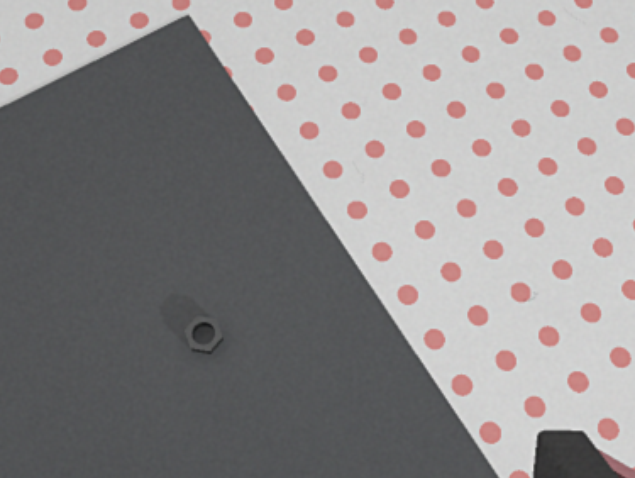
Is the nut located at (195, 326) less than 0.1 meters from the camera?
No.

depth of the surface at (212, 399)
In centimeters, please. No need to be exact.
20 centimeters.

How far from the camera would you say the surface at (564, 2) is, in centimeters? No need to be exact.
26 centimeters.

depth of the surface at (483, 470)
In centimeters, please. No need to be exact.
20 centimeters.

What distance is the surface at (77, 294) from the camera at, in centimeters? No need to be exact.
21 centimeters.

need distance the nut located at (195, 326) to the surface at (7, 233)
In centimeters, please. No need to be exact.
7 centimeters.

